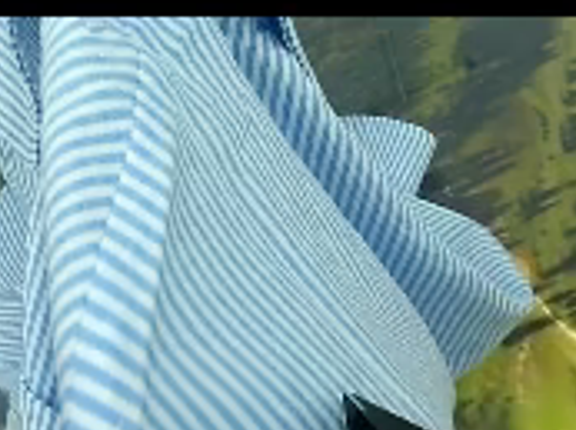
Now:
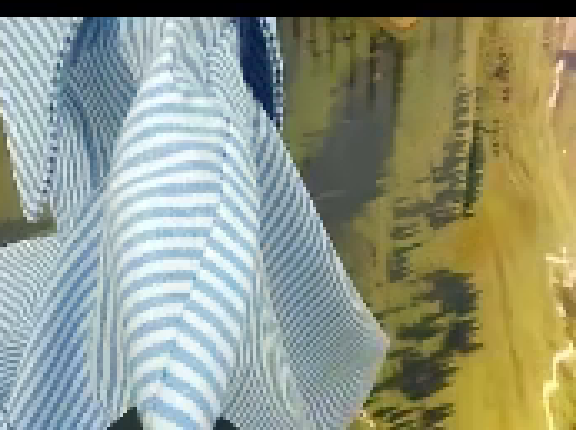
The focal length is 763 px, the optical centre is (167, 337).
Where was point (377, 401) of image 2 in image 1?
[553, 285]
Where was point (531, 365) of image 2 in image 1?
out of view
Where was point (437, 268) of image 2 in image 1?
out of view
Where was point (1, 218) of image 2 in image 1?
hidden
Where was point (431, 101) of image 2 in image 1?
out of view
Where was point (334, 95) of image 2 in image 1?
out of view
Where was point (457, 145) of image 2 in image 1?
out of view
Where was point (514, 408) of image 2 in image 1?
out of view
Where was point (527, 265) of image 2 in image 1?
out of view
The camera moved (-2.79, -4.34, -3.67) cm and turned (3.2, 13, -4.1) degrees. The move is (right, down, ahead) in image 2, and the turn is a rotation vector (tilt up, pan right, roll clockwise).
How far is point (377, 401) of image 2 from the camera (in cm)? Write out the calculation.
Same point in image 1: (553, 285)
Lens distortion: small
Without the rotation = (553, 285) rotated by (-3.2, -13, 4.1) degrees = (356, 350)
Disparity in y = 350 - 401 = -51 px
Pixels from centre = 350 - 337 = 13 px
Depth = (focal length × move down - pixels from centre × move ahead) / disparity = (763 × (-4.34) - 13 × (-3.67)) / (-51) = (-3311.42 - (-47.71)) / (-51) = -3263.71 / (-51) = 64.0 cm
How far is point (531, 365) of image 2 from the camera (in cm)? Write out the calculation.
Same point in image 1: out of view, so can't triangulate
Depth by eye ≈ 63.2 cm
